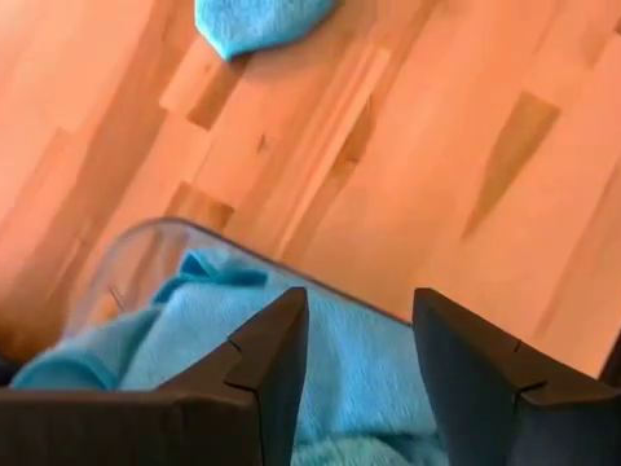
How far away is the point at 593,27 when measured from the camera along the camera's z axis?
29.4 centimetres

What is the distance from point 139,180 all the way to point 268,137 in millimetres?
98

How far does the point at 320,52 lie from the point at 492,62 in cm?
12.4

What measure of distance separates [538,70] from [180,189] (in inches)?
10.66

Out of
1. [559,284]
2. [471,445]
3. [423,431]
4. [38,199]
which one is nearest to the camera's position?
[471,445]

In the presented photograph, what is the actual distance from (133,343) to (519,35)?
0.320 m

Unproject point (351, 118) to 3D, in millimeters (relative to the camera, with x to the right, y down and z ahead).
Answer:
(29, -82, 299)

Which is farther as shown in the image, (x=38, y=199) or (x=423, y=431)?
(x=38, y=199)

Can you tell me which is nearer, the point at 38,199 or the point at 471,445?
the point at 471,445

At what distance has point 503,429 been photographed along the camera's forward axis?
6.2cm

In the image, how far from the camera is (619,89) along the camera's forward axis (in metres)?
0.289

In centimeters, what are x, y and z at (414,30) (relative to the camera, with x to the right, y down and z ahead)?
(7.6, -14.7, 30.2)

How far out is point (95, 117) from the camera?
0.311 metres

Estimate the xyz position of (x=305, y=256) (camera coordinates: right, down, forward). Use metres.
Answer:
(-0.003, 0.017, 0.293)

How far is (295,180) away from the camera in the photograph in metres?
0.298

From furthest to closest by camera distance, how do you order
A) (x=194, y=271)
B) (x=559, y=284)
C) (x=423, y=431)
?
(x=559, y=284)
(x=194, y=271)
(x=423, y=431)

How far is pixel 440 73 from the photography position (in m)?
0.298

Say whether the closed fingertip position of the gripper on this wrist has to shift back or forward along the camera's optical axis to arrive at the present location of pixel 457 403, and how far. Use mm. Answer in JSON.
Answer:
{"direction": "back", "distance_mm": 31}

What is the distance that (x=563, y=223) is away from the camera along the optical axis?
0.932 ft

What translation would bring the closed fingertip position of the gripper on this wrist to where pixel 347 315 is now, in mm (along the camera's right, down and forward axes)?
(2, 17, 80)

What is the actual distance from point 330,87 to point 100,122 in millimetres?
169

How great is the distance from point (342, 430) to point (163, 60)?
0.277 meters

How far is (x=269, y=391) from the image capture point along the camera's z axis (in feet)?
0.205

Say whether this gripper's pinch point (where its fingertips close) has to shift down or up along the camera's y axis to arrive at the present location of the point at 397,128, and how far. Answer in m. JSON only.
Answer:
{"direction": "up", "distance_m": 0.094}

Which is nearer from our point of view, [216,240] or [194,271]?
[194,271]

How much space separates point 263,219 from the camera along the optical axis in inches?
11.70

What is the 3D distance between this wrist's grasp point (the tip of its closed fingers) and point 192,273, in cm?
13.4
